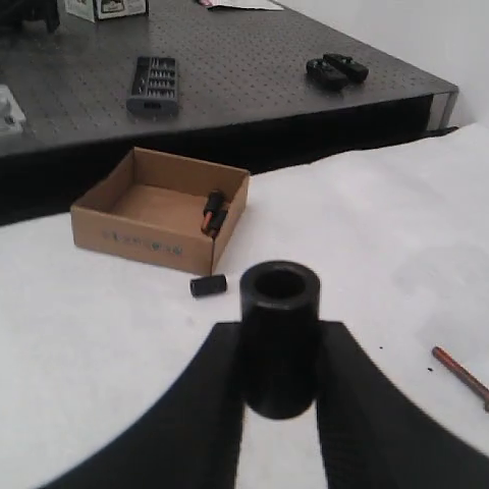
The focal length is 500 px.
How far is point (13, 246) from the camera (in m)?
0.503
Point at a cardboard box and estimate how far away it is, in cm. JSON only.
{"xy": [165, 199], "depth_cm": 59.5}
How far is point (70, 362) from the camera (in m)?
0.400
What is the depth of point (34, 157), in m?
0.550
